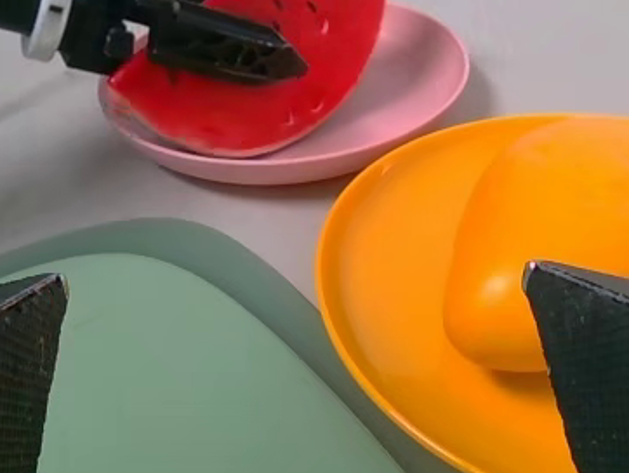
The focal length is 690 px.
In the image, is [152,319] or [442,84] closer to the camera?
[152,319]

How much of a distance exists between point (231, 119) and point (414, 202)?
95mm

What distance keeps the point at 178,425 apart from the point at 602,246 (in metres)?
0.14

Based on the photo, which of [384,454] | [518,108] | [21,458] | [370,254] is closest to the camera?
[21,458]

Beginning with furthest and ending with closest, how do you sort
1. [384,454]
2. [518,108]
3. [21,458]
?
[518,108], [384,454], [21,458]

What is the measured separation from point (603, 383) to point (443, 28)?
32.0cm

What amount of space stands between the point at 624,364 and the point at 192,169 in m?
0.24

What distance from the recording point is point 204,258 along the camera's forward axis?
0.27 metres

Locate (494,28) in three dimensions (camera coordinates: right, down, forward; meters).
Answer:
(0.107, -0.125, 0.429)

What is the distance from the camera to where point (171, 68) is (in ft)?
0.97

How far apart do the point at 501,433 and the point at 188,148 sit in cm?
18.9

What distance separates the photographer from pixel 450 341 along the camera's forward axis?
0.702 ft

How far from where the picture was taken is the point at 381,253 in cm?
25.8

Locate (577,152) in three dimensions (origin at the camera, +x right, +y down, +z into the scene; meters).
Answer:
(0.084, -0.027, 0.232)

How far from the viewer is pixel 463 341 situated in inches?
8.21

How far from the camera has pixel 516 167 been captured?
9.22 inches

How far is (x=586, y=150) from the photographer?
232 millimetres

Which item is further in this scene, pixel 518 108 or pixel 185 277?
pixel 518 108

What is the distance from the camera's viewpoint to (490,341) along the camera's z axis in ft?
0.67

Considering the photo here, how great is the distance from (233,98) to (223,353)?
0.440 ft

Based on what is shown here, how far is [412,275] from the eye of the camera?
252mm

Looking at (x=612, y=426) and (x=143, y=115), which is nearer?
(x=612, y=426)

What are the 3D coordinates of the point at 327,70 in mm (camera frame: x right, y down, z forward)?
(6, -78, 328)
